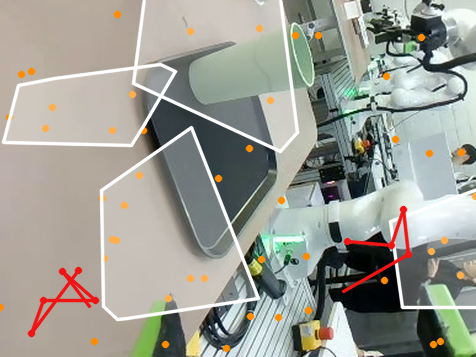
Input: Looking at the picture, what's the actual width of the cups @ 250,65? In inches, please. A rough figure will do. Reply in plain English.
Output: Around 3 inches, I'd say.
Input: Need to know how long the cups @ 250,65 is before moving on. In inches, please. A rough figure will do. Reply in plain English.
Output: Roughly 7 inches.
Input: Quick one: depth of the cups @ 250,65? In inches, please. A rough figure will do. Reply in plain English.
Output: The cups @ 250,65 sits about 22 inches away.
